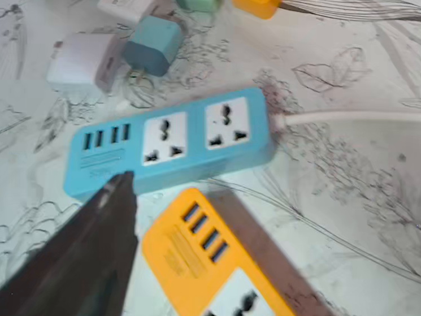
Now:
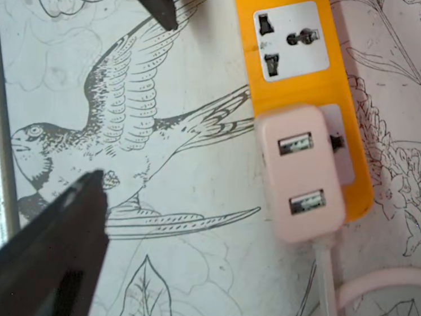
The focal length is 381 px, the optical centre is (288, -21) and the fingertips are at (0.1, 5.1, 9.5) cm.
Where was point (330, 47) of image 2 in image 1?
[268, 298]
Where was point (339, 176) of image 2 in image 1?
out of view
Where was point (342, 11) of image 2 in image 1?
[275, 243]
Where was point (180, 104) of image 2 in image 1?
out of view
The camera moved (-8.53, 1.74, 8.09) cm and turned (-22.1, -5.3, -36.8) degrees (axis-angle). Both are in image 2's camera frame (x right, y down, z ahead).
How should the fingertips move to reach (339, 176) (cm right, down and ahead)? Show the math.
In image 1: out of view, so can't triangulate
Depth ≈ 17.8 cm
Right of the camera ≈ 2.4 cm
Down from the camera ≈ 8.6 cm
Offset = (right, down, depth) − fingertips = (2.4, 8.6, 17.8) − (0.1, 5.1, 9.5) = (2.3, 3.5, 8.3) cm
Between the fingers? no
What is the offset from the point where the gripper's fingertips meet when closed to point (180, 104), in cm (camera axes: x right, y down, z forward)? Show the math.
In image 1: out of view, so can't triangulate
Depth ≈ 20.8 cm
Right of the camera ≈ -5.9 cm
Down from the camera ≈ 6.4 cm
Offset = (right, down, depth) − fingertips = (-5.9, 6.4, 20.8) − (0.1, 5.1, 9.5) = (-6.0, 1.3, 11.3) cm
Between the fingers? no
